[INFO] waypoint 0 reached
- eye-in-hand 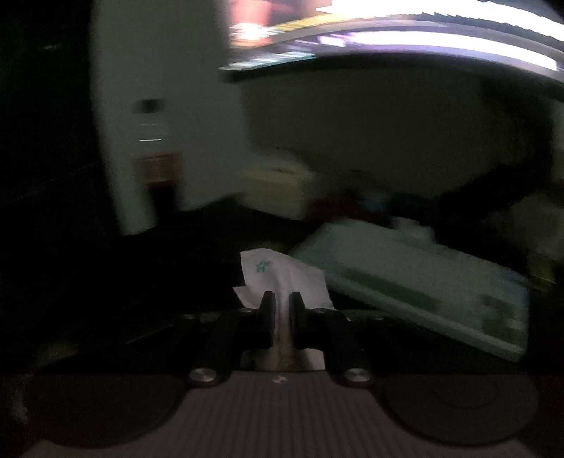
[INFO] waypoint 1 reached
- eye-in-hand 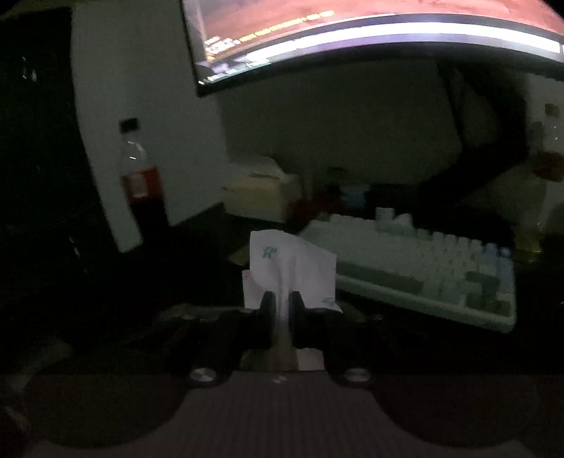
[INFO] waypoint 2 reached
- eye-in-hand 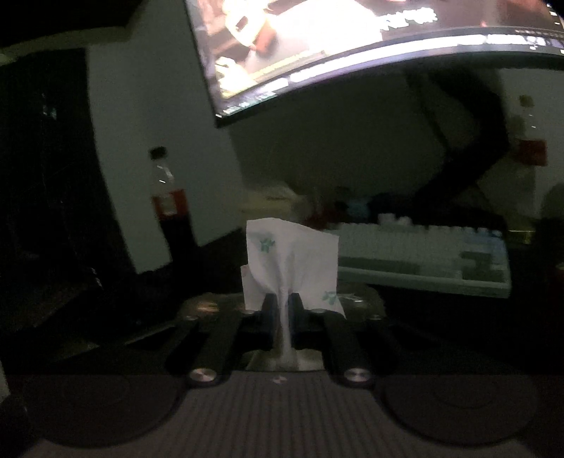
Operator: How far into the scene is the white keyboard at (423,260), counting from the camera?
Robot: 29.2 cm.
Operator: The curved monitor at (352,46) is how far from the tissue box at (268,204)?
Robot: 37.1 cm.
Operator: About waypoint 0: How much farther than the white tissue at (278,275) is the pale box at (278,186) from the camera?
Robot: 30.0 cm.
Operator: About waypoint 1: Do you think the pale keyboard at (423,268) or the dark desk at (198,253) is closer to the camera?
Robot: The pale keyboard.
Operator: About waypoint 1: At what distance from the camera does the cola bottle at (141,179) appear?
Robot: 33.9 cm.
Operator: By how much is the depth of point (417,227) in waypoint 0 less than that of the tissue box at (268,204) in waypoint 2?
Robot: 18.7 cm.
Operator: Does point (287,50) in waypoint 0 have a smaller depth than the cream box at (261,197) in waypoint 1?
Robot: Yes.
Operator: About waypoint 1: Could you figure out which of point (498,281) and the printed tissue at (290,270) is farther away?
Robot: Point (498,281).
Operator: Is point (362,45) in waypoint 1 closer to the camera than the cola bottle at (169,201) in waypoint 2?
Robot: Yes.
